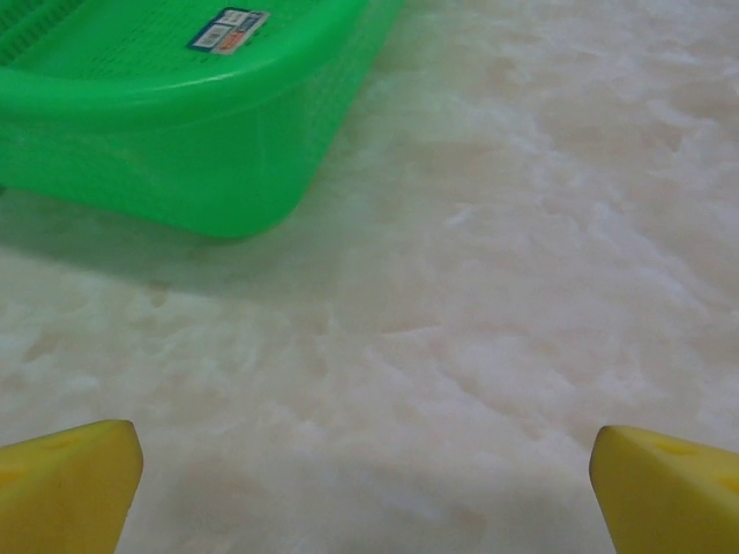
[INFO] the point at [654, 68] depth estimate: 260 millimetres
[INFO] the point at [629, 274] z-depth: 185 millimetres
[INFO] closest to lens, the point at [688, 66] or the point at [658, 364]: The point at [658, 364]
[INFO] the point at [648, 199] distance to camera: 206 millimetres
[INFO] the point at [31, 201] distance to camera: 225 millimetres
[INFO] the point at [547, 200] camera distance: 209 millimetres
